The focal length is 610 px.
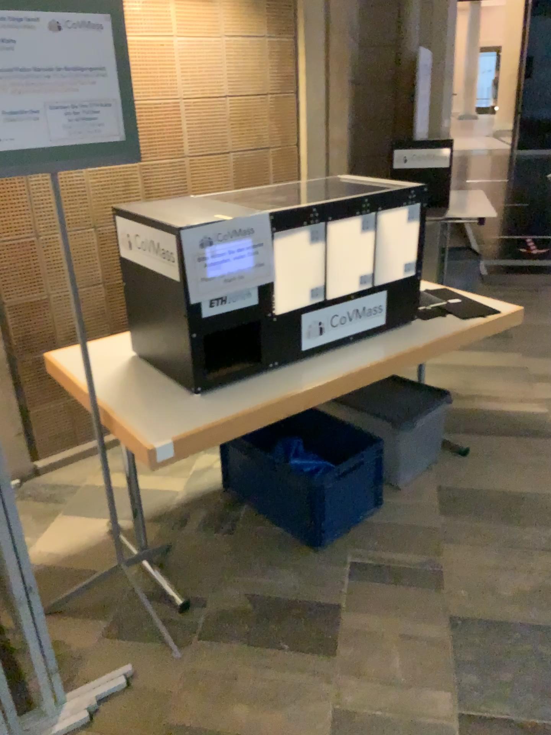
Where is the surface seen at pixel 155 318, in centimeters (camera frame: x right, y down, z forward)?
(-38, -13, 194)

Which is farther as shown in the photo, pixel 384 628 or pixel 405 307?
pixel 405 307

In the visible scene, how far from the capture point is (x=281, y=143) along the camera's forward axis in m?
3.23

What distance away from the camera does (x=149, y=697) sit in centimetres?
175

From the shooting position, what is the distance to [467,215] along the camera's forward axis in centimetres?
472

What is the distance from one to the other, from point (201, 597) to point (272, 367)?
0.83 metres

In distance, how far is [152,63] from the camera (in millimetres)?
2654

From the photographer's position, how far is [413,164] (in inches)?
188

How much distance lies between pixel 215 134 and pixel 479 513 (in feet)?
6.82

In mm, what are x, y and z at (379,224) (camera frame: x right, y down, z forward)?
(361, -467, 2123)

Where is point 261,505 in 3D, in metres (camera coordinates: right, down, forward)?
(-0.05, 0.59, 2.50)

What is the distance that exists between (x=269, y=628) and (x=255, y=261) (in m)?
1.16

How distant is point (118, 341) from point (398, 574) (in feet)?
4.47

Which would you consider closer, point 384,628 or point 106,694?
point 106,694

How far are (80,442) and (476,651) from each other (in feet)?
6.41

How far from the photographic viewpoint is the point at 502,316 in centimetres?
246

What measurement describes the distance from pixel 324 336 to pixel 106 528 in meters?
1.16

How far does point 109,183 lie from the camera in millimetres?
2719

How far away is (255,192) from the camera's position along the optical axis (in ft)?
7.21

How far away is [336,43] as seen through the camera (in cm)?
325

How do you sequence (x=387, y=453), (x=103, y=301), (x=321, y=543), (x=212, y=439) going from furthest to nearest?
(x=103, y=301), (x=387, y=453), (x=321, y=543), (x=212, y=439)

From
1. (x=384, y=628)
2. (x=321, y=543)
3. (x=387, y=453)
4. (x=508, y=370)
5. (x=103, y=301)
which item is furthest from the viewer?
(x=508, y=370)

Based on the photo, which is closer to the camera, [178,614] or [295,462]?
[178,614]
